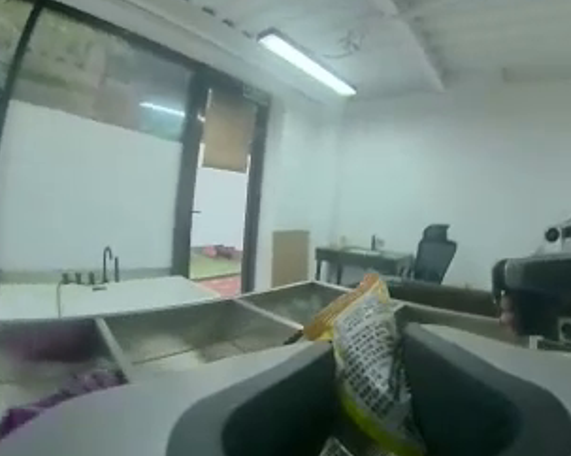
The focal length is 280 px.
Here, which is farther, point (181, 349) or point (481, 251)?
point (481, 251)

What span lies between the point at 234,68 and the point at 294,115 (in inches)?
32.73

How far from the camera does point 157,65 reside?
2324 mm

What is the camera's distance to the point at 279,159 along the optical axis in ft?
9.817

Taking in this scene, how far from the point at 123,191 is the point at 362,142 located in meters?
2.526

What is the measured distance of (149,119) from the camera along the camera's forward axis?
238.9 centimetres

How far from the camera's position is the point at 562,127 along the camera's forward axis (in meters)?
1.778

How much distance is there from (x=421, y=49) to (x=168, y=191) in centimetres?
254.2

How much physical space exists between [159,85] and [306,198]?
1892 millimetres

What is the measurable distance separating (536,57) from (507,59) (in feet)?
0.936

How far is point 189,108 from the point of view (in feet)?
8.509

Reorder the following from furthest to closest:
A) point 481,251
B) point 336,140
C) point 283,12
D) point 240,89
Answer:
point 336,140 > point 240,89 > point 481,251 > point 283,12

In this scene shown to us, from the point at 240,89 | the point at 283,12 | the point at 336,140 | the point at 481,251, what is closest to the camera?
the point at 283,12

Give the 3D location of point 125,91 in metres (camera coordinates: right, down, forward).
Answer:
(-1.395, -1.086, 2.202)

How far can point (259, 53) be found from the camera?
99.05 inches

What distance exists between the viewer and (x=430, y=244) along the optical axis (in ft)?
7.398

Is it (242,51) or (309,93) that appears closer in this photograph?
(242,51)

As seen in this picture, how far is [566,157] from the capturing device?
5.835 ft

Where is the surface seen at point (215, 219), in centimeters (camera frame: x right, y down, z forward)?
(-69.5, -7.9, 290.9)

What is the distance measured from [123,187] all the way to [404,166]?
2716 millimetres

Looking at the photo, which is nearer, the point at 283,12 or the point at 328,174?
the point at 283,12

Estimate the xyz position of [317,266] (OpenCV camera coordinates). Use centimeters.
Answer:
(33.5, 42.1, 307.9)

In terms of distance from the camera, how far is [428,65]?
6.960ft
